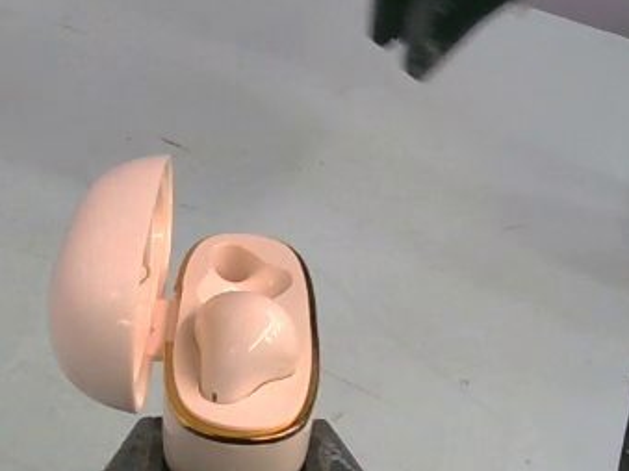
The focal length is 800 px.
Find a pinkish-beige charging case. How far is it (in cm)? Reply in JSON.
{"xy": [231, 332], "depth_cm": 10.9}
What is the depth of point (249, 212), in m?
0.416
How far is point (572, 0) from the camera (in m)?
0.653
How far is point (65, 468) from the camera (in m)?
0.303
